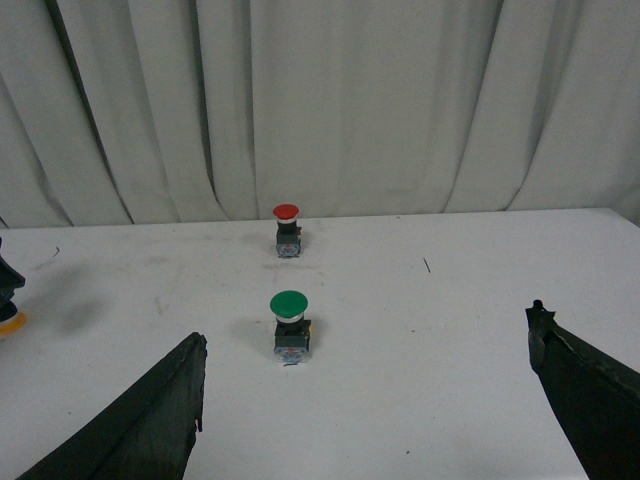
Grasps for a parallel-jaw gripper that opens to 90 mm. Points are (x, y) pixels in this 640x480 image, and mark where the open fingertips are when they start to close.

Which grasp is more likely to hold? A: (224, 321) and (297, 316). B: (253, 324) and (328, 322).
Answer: B

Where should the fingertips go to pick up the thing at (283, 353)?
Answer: [[263, 324], [317, 322]]

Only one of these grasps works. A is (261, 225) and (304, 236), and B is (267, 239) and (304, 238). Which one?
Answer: A

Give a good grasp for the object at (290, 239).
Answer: [[268, 226], [305, 229]]

